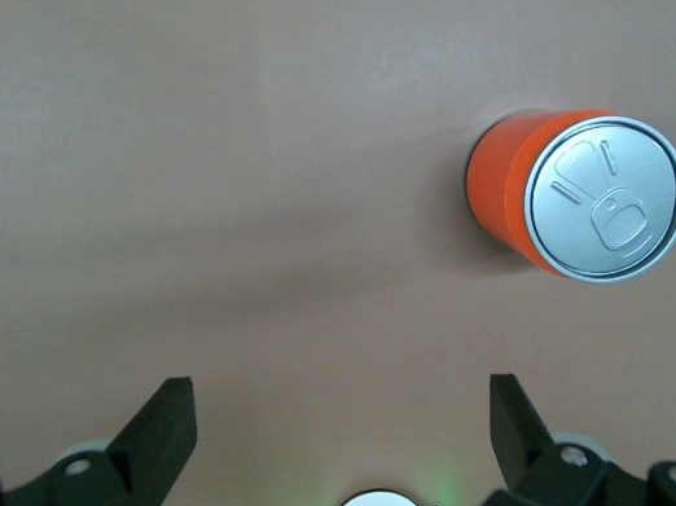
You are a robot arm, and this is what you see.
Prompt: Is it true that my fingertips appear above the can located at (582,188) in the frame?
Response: No.

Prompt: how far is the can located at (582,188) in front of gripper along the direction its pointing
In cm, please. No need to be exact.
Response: ~32 cm.

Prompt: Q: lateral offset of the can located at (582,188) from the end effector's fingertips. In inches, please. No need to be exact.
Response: Right by 8 in.

